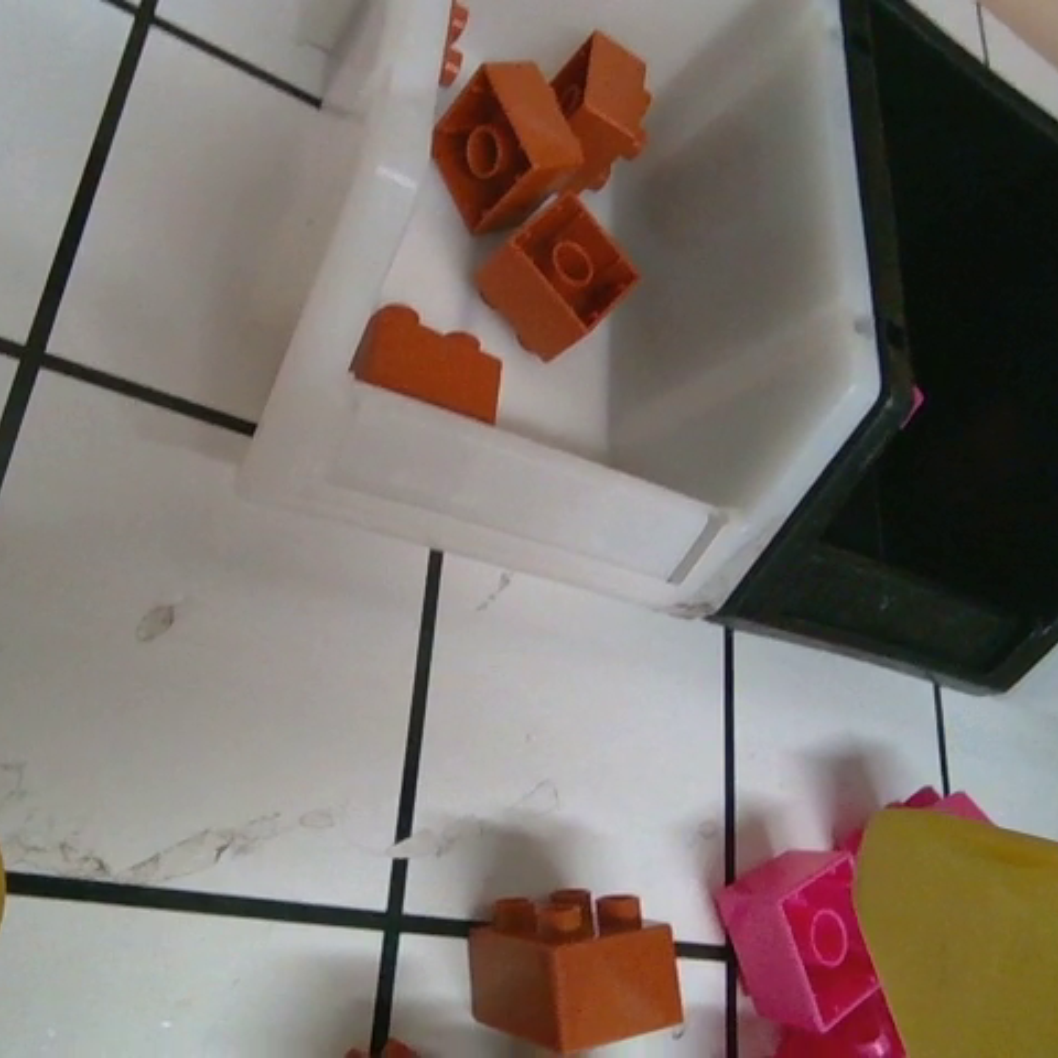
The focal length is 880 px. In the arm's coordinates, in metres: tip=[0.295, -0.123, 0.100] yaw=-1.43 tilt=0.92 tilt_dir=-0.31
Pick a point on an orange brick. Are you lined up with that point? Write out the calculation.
Orange brick: pixel (571, 979)
Going straight down, the gripper lands at: (184, 843)
Offset right in the image ≈ 0.068 m
Offset up in the image ≈ -0.025 m
Image right, in the arm's axes = (cos(yaw), sin(yaw)) = (cos(-1.43), sin(-1.43)) = (0.140, -0.990)
Image up, in the arm's axes = (-sin(yaw), cos(yaw)) = (0.990, 0.140)
Move = offset right * image right + offset up * image up = 0.068 * (0.140, -0.990) + (-0.025) * (0.990, 0.140) = (-0.015, -0.071) m
Target = tip + move = (0.295, -0.123) + (-0.015, -0.071) = (0.280, -0.194) m
Distance to move = sqrt((-0.015)^2 + (-0.071)^2) = 0.073 m
Lined up (within 0.02 m)? 0.073 >= 0.02, so no
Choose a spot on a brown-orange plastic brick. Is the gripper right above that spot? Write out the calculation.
Brown-orange plastic brick: pixel (508, 148)
Going straight down, the gripper lands at: (184, 843)
Offset right in the image ≈ 0.061 m
Offset up in the image ≈ 0.172 m
Image right, in the arm's axes = (cos(yaw), sin(yaw)) = (cos(-1.43), sin(-1.43)) = (0.140, -0.990)
Image up, in the arm's axes = (-sin(yaw), cos(yaw)) = (0.990, 0.140)
Move = offset right * image right + offset up * image up = 0.061 * (0.140, -0.990) + 0.172 * (0.990, 0.140) = (0.179, -0.036) m
Target = tip + move = (0.295, -0.123) + (0.179, -0.036) = (0.474, -0.159) m
Distance to move = sqrt(0.179^2 + (-0.036)^2) = 0.183 m
Lined up (within 0.02 m)? 0.183 >= 0.02, so no
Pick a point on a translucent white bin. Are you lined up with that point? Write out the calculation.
Translucent white bin: pixel (644, 441)
Going straight down, the gripper lands at: (184, 843)
Offset right in the image ≈ 0.107 m
Offset up in the image ≈ 0.101 m
Image right, in the arm's axes = (cos(yaw), sin(yaw)) = (cos(-1.43), sin(-1.43)) = (0.140, -0.990)
Image up, in the arm's axes = (-sin(yaw), cos(yaw)) = (0.990, 0.140)
Move = offset right * image right + offset up * image up = 0.107 * (0.140, -0.990) + 0.101 * (0.990, 0.140) = (0.115, -0.092) m
Target = tip + move = (0.295, -0.123) + (0.115, -0.092) = (0.410, -0.215) m
Distance to move = sqrt(0.115^2 + (-0.092)^2) = 0.147 m
Lined up (within 0.02 m)? 0.147 >= 0.02, so no
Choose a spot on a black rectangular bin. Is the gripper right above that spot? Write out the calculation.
Black rectangular bin: pixel (957, 538)
Going straight down, the gripper lands at: (184, 843)
Offset right in the image ≈ 0.228 m
Offset up in the image ≈ 0.091 m
Image right, in the arm's axes = (cos(yaw), sin(yaw)) = (cos(-1.43), sin(-1.43)) = (0.140, -0.990)
Image up, in the arm's axes = (-sin(yaw), cos(yaw)) = (0.990, 0.140)
Move = offset right * image right + offset up * image up = 0.228 * (0.140, -0.990) + 0.091 * (0.990, 0.140) = (0.122, -0.213) m
Target = tip + move = (0.295, -0.123) + (0.122, -0.213) = (0.417, -0.336) m
Distance to move = sqrt(0.122^2 + (-0.213)^2) = 0.245 m
Lined up (within 0.02 m)? 0.245 >= 0.02, so no
